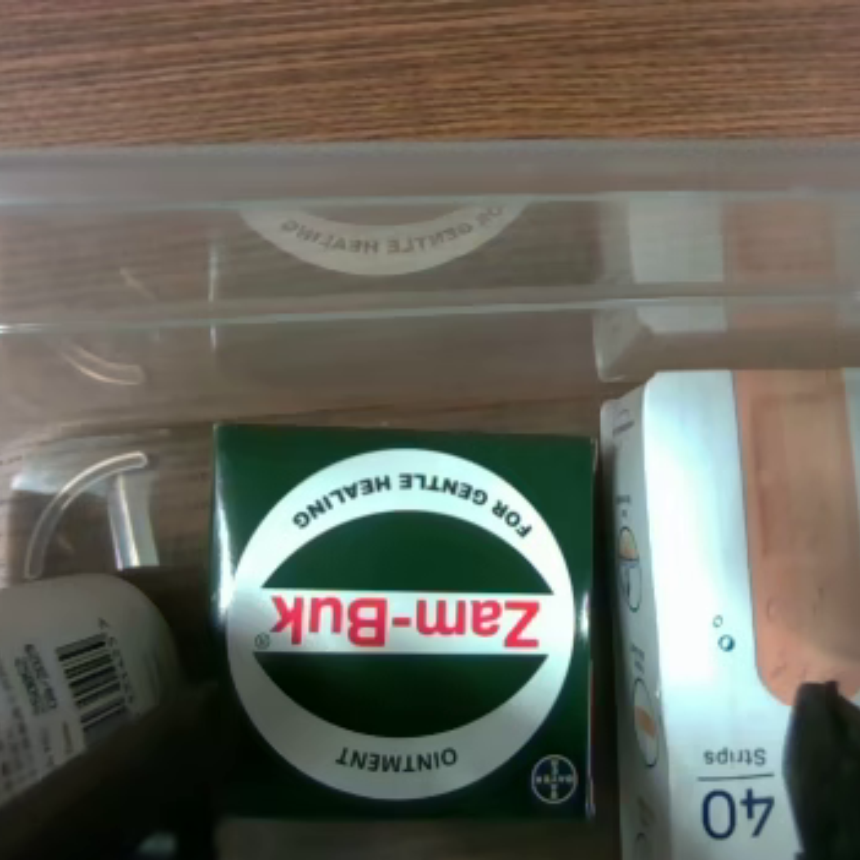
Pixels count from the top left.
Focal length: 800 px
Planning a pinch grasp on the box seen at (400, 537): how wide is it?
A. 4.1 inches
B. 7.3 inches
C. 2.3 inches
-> C
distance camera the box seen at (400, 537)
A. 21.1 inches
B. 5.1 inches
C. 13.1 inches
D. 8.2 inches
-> B
